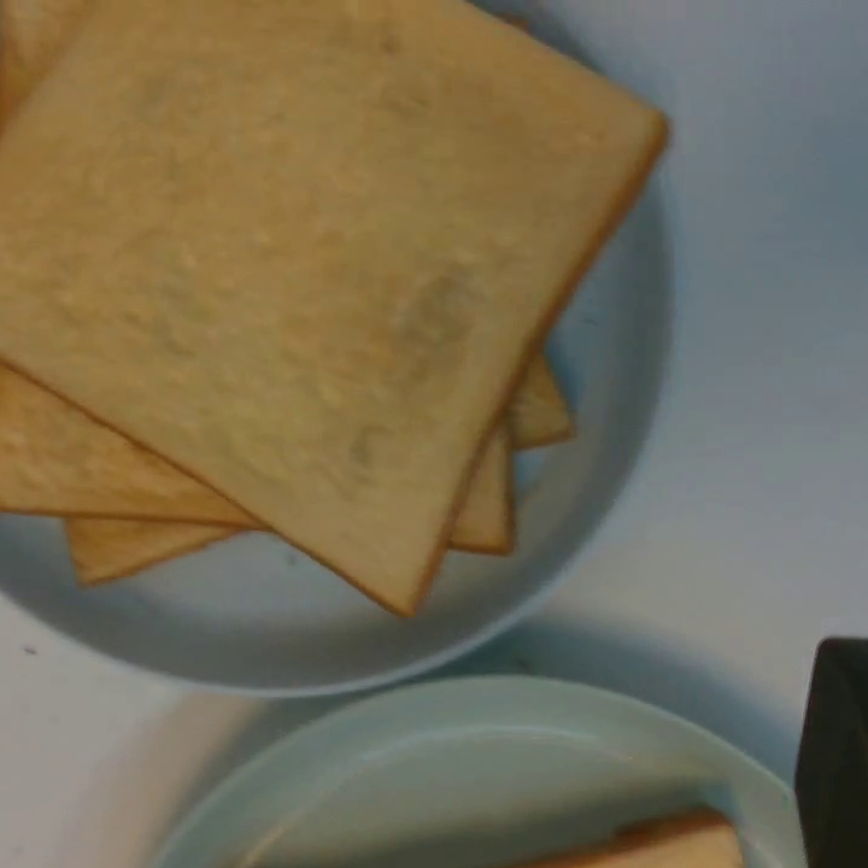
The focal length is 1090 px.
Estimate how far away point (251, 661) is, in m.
0.246
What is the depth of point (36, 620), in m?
0.239
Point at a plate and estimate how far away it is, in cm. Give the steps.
Pixel: (468, 773)
Edge pixels: (238, 772), (768, 772)
Size in pixels = 768 - 238 = 530 px
Physical size ≈ 11.9 cm
Depth = focal length * physical size / size in pixels = 1090 * 11.9 / 530 = 24.5 cm
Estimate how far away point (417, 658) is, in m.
0.242
